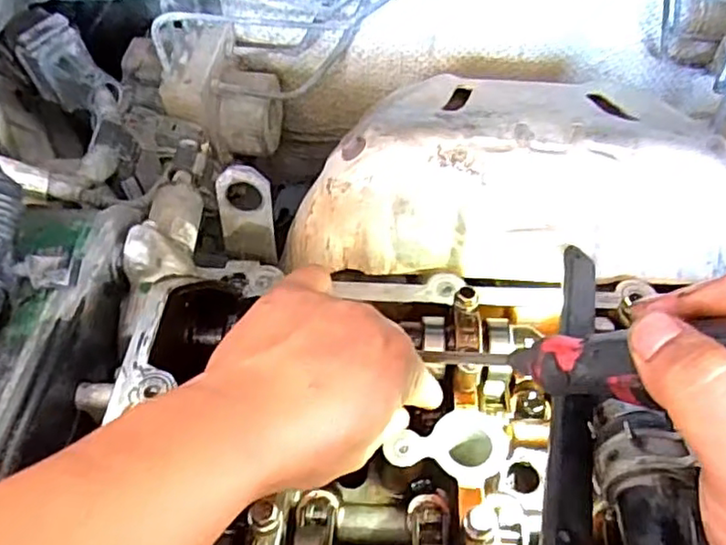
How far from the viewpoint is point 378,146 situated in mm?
355

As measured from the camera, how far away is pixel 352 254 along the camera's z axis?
38.9cm

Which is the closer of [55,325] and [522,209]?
[55,325]

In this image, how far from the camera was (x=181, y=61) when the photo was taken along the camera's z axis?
47.8 centimetres

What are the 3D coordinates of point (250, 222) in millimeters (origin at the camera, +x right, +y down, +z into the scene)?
(-66, -29, 374)

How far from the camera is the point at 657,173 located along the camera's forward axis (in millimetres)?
352

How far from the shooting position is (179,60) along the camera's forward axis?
0.477 m

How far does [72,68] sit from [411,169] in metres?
0.232

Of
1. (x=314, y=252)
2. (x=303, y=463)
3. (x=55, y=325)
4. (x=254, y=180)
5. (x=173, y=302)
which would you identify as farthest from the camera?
(x=314, y=252)

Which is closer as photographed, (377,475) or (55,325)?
(55,325)

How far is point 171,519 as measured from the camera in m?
0.193

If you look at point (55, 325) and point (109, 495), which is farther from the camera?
point (55, 325)

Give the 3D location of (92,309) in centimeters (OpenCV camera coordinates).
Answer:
(-12.3, 1.7, 29.5)

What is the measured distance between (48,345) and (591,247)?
0.293 meters

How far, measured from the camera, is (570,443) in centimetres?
25.9

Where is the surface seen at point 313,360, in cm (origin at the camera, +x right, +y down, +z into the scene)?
(-2.0, 3.5, 25.5)

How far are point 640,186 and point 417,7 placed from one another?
0.240m

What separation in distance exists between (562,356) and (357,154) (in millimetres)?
179

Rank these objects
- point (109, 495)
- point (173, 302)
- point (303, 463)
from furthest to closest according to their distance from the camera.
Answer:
1. point (173, 302)
2. point (303, 463)
3. point (109, 495)

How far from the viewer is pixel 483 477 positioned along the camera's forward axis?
30.3 cm

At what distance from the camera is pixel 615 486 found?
0.241 m

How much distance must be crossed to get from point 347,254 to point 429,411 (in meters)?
0.111

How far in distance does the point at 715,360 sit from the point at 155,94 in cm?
43.1
